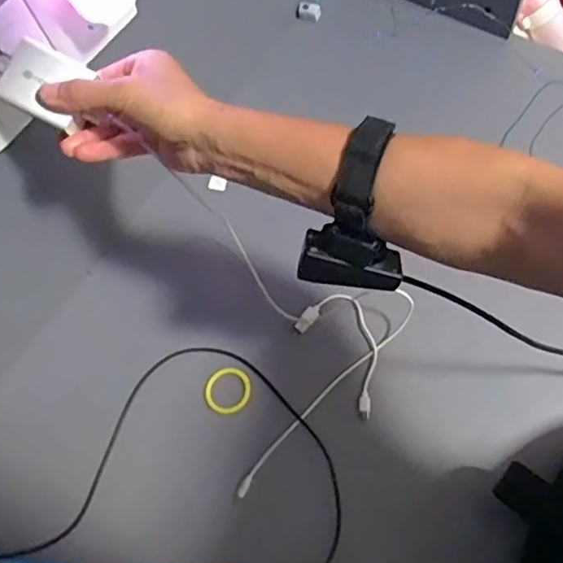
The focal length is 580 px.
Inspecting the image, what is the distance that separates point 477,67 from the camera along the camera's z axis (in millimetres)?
703

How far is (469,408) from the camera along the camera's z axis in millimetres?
544

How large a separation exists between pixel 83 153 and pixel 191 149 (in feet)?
0.27

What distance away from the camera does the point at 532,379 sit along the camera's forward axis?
53.0 cm

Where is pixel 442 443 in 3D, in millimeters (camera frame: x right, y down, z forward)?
(152, 153, 541)

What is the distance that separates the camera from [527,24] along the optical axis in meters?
0.86

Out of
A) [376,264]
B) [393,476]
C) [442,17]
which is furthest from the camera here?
[442,17]

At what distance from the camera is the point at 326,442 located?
1.796 ft

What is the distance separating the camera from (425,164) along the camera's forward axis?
1.100ft

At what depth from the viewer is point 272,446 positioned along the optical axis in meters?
0.55

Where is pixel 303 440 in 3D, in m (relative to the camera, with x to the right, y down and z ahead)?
(0.022, 0.147, 0.547)

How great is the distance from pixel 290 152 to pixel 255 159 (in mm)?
24

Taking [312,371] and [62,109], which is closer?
[62,109]

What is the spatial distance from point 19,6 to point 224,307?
1.038 feet

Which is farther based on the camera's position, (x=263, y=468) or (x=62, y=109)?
(x=263, y=468)

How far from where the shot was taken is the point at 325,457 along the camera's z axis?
54.2cm

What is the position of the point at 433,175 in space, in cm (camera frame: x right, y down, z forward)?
(9.0, -6.3, 33.4)

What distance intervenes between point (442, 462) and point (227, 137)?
14.01 inches

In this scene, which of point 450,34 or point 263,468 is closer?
point 263,468

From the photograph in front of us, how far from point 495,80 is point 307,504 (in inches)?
21.32

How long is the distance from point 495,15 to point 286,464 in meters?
0.56

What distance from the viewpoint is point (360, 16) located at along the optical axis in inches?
29.69

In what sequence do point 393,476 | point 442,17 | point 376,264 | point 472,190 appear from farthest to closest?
point 442,17 > point 393,476 > point 376,264 > point 472,190
